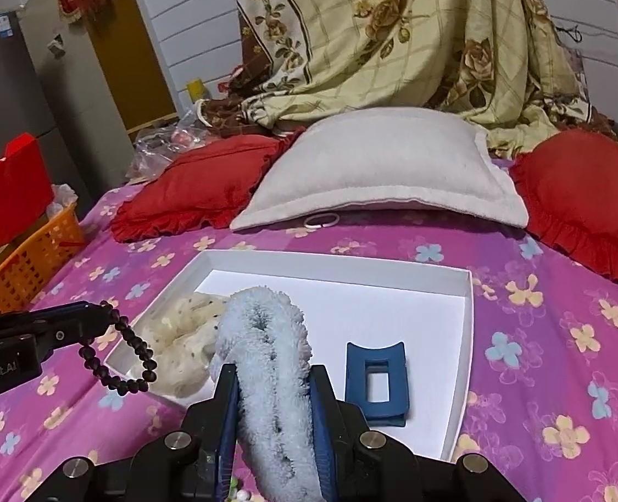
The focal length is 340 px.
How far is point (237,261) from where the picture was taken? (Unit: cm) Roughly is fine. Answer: 43 centimeters
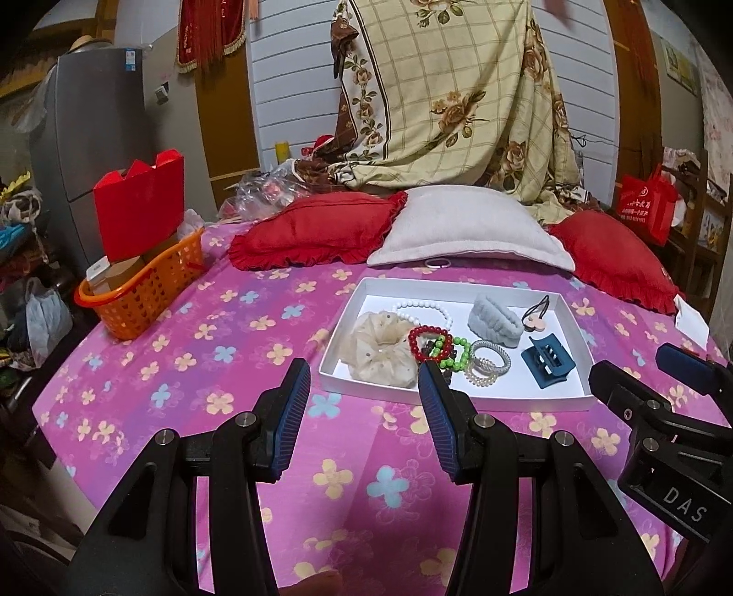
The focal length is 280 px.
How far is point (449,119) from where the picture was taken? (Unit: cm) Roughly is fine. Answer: 83 centimeters
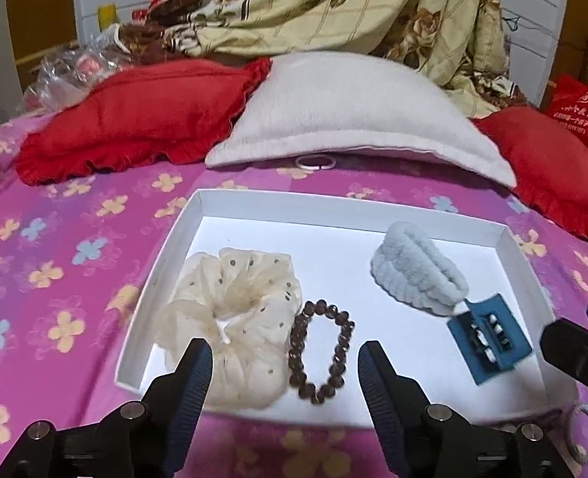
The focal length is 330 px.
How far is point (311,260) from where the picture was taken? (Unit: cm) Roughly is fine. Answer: 30 centimeters
